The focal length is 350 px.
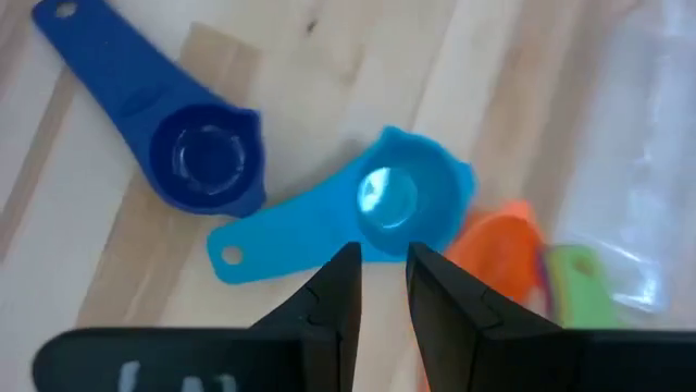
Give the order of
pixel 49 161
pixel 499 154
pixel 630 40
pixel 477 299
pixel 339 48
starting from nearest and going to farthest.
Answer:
1. pixel 477 299
2. pixel 49 161
3. pixel 339 48
4. pixel 499 154
5. pixel 630 40

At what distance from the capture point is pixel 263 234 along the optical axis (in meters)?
0.177

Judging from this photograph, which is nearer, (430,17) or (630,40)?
(430,17)

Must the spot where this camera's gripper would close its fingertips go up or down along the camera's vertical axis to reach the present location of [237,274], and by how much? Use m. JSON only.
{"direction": "down", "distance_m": 0.021}

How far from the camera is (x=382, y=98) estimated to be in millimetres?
210

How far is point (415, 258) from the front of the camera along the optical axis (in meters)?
0.097

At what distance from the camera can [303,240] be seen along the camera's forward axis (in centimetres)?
17.8

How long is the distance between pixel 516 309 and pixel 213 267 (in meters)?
0.154

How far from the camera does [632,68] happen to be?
26.4cm

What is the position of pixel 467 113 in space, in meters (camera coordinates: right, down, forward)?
(0.075, -0.053, 0.226)

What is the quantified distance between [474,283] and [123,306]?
6.90 inches

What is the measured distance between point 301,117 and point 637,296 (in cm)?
28.7

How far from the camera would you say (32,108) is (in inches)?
6.40

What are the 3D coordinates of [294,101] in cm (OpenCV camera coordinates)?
(-3.2, -5.3, 19.6)

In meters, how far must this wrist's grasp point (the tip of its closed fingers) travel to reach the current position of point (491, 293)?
0.042

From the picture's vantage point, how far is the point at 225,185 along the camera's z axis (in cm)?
18.3

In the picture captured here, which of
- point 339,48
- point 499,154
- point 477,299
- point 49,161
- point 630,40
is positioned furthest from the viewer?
point 630,40

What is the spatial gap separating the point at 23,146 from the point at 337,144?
0.150 m

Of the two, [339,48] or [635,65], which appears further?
[635,65]

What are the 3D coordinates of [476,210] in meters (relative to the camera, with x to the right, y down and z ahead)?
(0.082, 0.009, 0.229)

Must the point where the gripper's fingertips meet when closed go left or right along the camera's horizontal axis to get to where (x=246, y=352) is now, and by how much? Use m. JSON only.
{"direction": "left", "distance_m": 0.021}

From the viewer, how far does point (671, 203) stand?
0.912 feet

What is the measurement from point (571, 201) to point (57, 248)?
31.1cm

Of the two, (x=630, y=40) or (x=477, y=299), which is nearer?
(x=477, y=299)

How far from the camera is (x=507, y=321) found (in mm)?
60

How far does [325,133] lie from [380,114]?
0.035 meters

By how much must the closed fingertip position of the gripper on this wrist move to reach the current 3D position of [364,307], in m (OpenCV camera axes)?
(-0.002, 0.047, 0.100)
